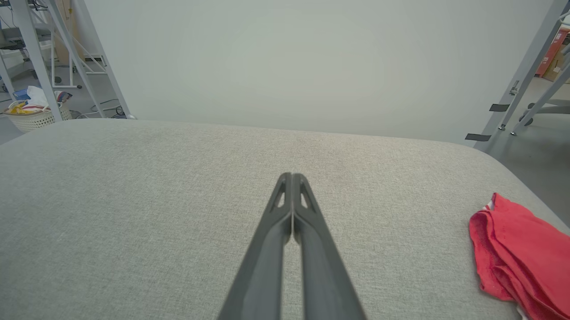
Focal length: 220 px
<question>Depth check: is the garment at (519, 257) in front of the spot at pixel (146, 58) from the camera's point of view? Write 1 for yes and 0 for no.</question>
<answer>1</answer>
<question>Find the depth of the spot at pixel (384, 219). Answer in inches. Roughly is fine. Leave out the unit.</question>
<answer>11</answer>
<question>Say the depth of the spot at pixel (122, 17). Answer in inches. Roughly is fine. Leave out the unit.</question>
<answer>24</answer>
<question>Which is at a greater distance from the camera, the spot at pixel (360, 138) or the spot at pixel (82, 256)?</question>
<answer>spot at pixel (360, 138)</answer>
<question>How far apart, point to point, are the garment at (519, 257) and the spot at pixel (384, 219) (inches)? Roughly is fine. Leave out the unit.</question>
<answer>5</answer>
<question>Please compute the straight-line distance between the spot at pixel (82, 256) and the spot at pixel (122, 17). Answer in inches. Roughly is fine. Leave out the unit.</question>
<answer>27</answer>
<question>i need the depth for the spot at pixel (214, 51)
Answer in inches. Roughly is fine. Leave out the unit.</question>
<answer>24</answer>
